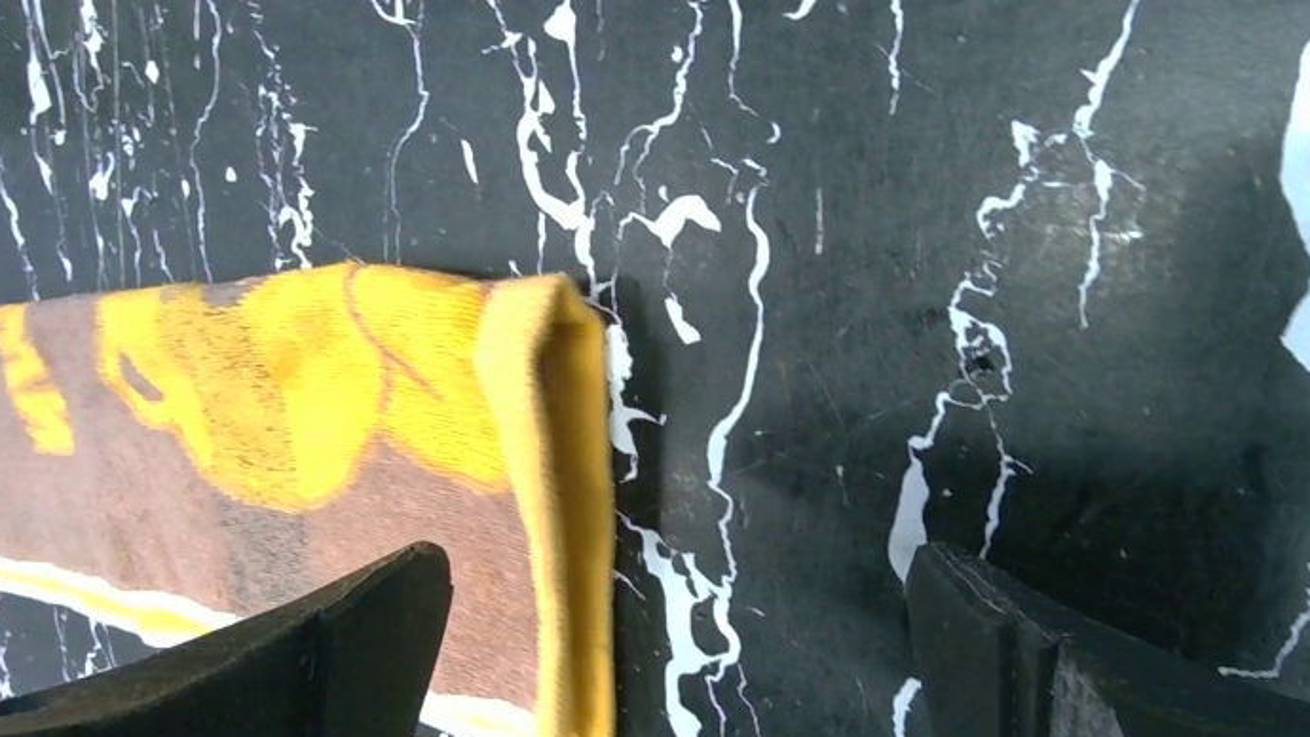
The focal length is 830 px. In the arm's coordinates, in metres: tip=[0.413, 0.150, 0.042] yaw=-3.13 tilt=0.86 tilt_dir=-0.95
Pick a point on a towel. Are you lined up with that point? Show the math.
Towel: at (198, 441)
Where the gripper would land if lowered straight down: (754, 524)
Gap right in the picture ≈ -0.197 m
Gap up in the picture ≈ 0.000 m
Picture right, in the arm's axes = (cos(yaw), sin(yaw)) = (cos(-3.13), sin(-3.13)) = (-1.000, -0.012)
Picture up, in the arm's axes = (-sin(yaw), cos(yaw)) = (0.012, -1.000)
Move = gap right × picture right + gap up × picture up = -0.197 × (-1.000, -0.012) + 0.000 × (0.012, -1.000) = (0.197, 0.002) m
Goal = tip + move = (0.413, 0.150) + (0.197, 0.002) = (0.610, 0.152) m
Length of the move = √(0.197² + 0.002²) = 0.197 m
Lined up (within 0.02 m)? 0.197 ≥ 0.02, so no
